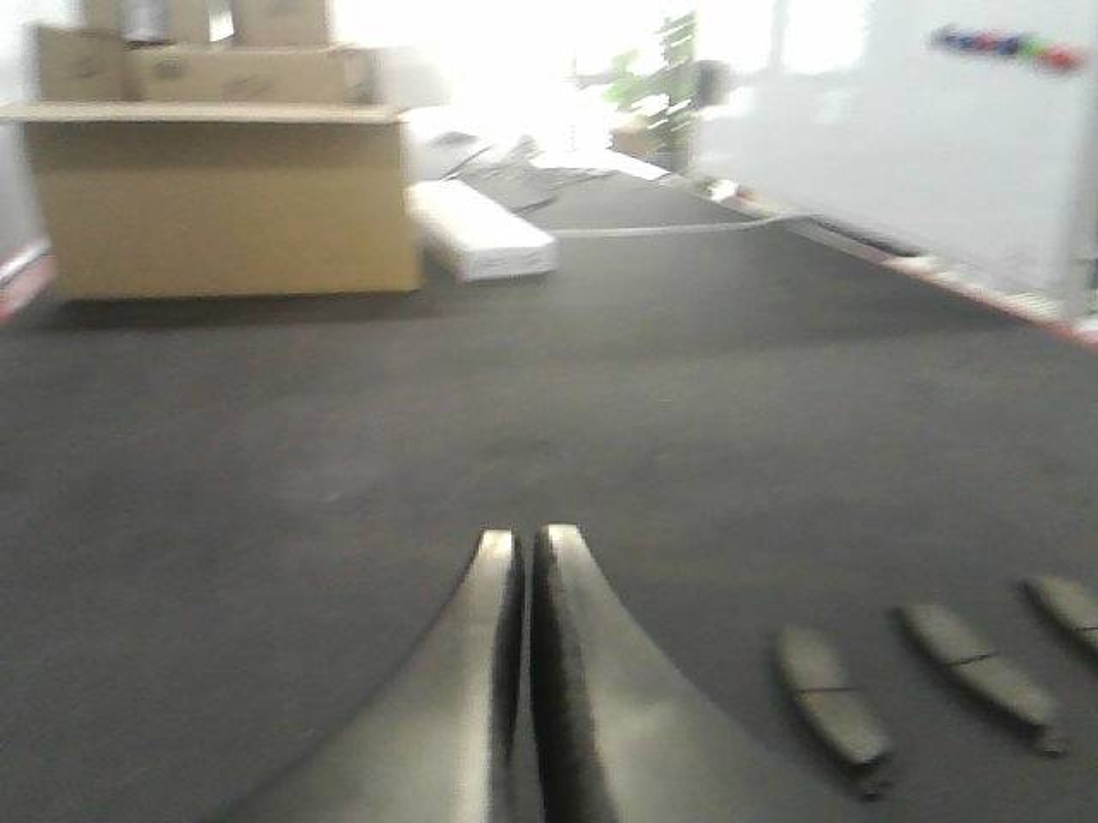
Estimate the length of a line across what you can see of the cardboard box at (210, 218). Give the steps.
Real size ~ 24.4 cm
Endpoints: (210, 105), (210, 294)
Size in the image = 294 - 105 = 189 px
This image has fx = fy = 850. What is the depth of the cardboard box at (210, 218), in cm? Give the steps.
Distance from the camera = focal length * real size / size in the image = 850 * 24.4 / 189 = 109.7 cm
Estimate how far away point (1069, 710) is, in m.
0.46
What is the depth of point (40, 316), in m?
1.06
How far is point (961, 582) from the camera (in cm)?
56.8
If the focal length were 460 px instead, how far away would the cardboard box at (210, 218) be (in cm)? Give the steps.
Distance from the camera = focal length * real size / size in the image = 460 * 24.4 / 189 = 59.4 cm
